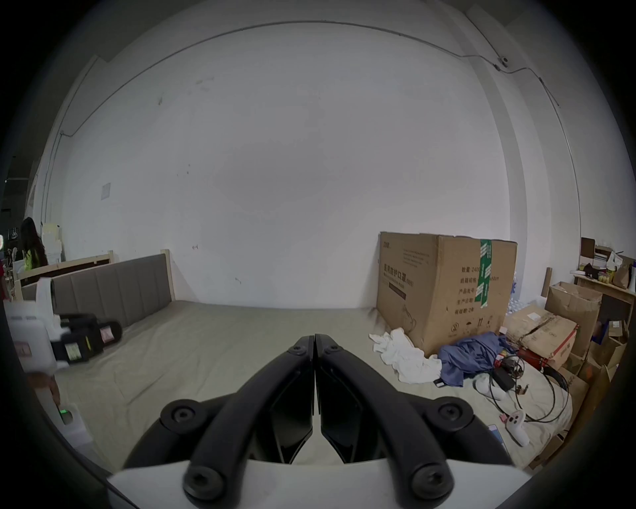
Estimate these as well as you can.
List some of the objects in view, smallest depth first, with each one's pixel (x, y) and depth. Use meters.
large cardboard box: [442, 290]; 0.563 m
white cloth: [397, 351]; 0.633 m

